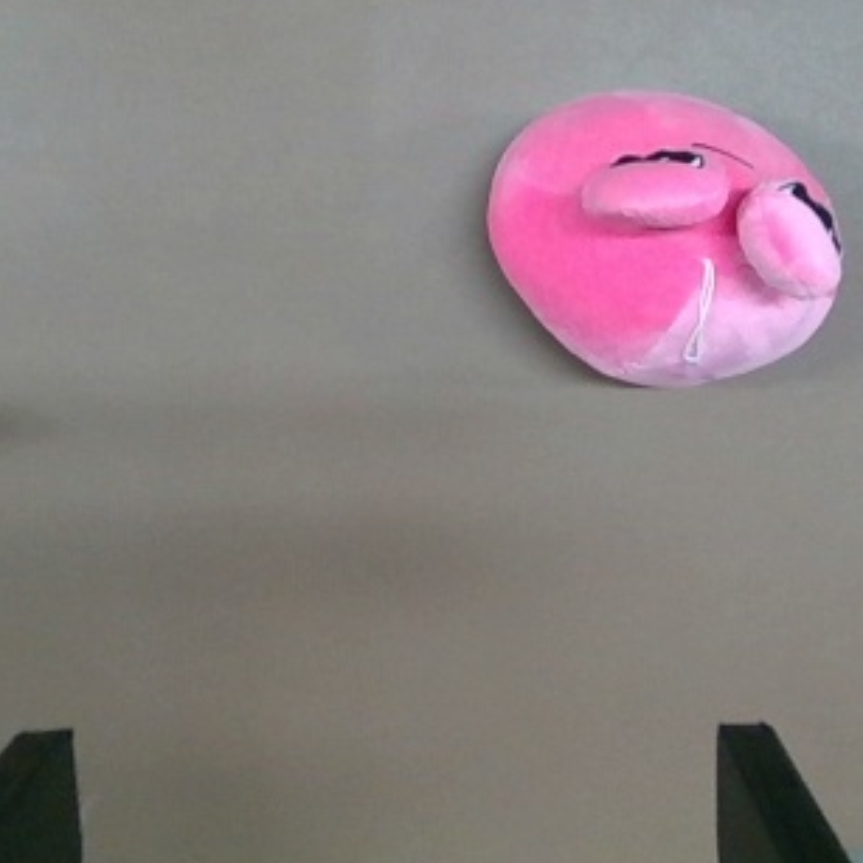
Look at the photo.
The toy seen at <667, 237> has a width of 18 cm.
